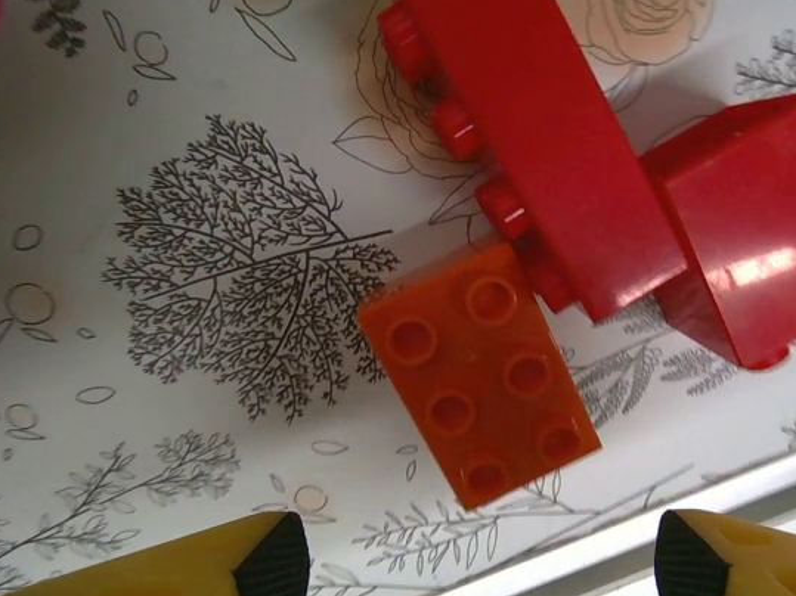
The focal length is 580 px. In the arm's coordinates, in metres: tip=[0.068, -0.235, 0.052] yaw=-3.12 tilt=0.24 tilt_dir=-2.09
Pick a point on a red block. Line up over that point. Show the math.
Red block: at (768, 223)
Spot straight below the gripper: (467, 476)
Gap right in the image ≈ 0.050 m
Gap up in the image ≈ 0.048 m
Image right, in the arm's axes = (cos(yaw), sin(yaw)) = (cos(-3.12), sin(-3.12)) = (-1.000, -0.022)
Image up, in the arm's axes = (-sin(yaw), cos(yaw)) = (0.022, -1.000)
Move = gap right · image right + gap up · image up = 0.050 · (-1.000, -0.022) + 0.048 · (0.022, -1.000) = (-0.049, -0.049) m
Target = tip + move = (0.068, -0.235) + (-0.049, -0.049) = (0.019, -0.284) m
Length of the move = √((-0.049)² + (-0.049)²) = 0.069 m
Lined up already (within 0.02 m)? 0.069 ≥ 0.02, so no
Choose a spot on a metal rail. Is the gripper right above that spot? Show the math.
Metal rail: at (606, 576)
Spot straight below the gripper: (467, 476)
Gap right in the image ≈ 0.038 m
Gap up in the image ≈ -0.045 m
Image right, in the arm's axes = (cos(yaw), sin(yaw)) = (cos(-3.12), sin(-3.12)) = (-1.000, -0.022)
Image up, in the arm's axes = (-sin(yaw), cos(yaw)) = (0.022, -1.000)
Move = gap right · image right + gap up · image up = 0.038 · (-1.000, -0.022) + (-0.045) · (0.022, -1.000) = (-0.039, 0.044) m
Target = tip + move = (0.068, -0.235) + (-0.039, 0.044) = (0.029, -0.191) m
Length of the move = √((-0.039)² + 0.044²) = 0.059 m
Lined up (within 0.02 m)? 0.059 ≥ 0.02, so no
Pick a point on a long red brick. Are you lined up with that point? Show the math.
Long red brick: at (539, 134)
Spot straight below the gripper: (467, 476)
Gap right in the image ≈ 0.011 m
Gap up in the image ≈ 0.063 m
Image right, in the arm's axes = (cos(yaw), sin(yaw)) = (cos(-3.12), sin(-3.12)) = (-1.000, -0.022)
Image up, in the arm's axes = (-sin(yaw), cos(yaw)) = (0.022, -1.000)
Move = gap right · image right + gap up · image up = 0.011 · (-1.000, -0.022) + 0.063 · (0.022, -1.000) = (-0.010, -0.063) m
Target = tip + move = (0.068, -0.235) + (-0.010, -0.063) = (0.058, -0.298) m
Length of the move = √((-0.010)² + (-0.063)²) = 0.064 m
Lined up (within 0.02 m)? 0.064 ≥ 0.02, so no
